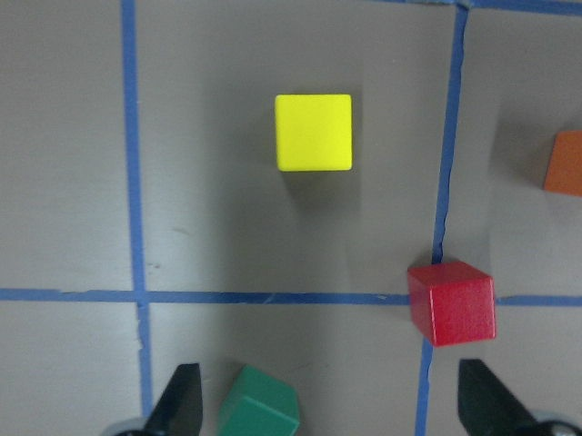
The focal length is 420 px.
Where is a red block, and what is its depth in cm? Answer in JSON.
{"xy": [451, 294], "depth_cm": 33.0}
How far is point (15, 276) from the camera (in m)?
0.351
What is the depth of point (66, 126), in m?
0.332
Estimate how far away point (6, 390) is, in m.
0.369
